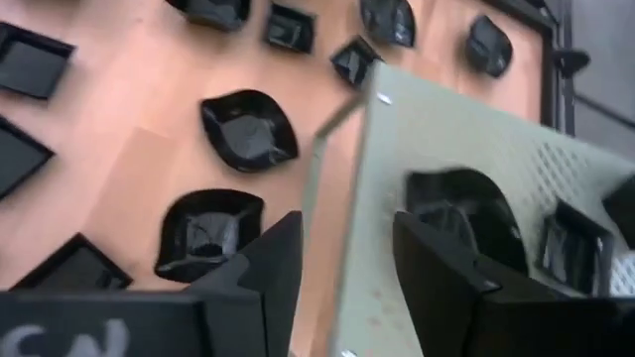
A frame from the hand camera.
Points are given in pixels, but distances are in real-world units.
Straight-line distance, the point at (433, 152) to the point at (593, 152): 174 millimetres.
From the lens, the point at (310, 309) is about 332 millimetres away.
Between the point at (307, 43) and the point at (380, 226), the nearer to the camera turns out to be the point at (380, 226).
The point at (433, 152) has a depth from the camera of 235 millimetres.
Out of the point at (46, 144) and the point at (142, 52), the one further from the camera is the point at (142, 52).
